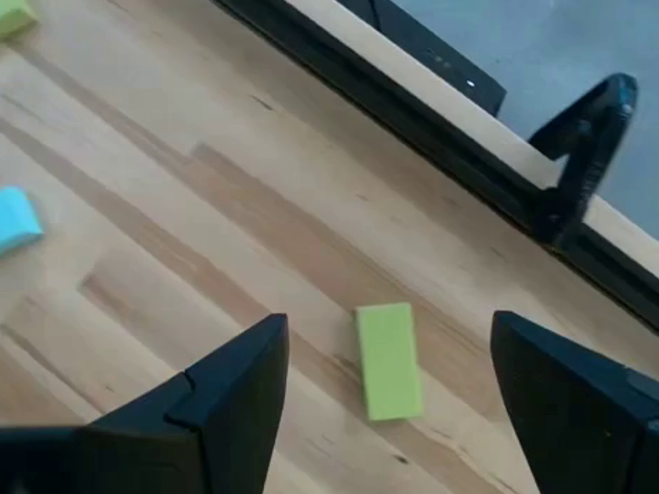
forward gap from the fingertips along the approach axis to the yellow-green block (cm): 11.9
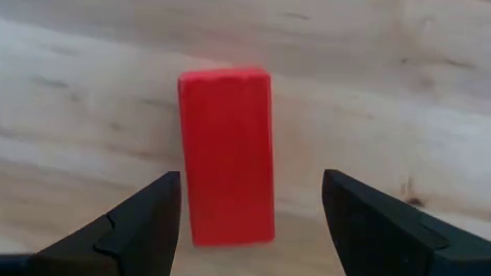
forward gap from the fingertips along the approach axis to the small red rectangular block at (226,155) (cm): 1.2
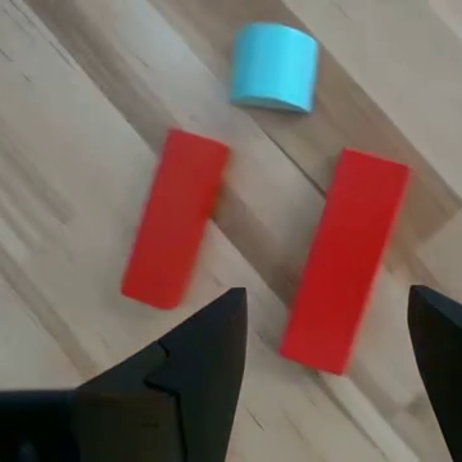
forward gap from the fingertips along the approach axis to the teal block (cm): 8.5
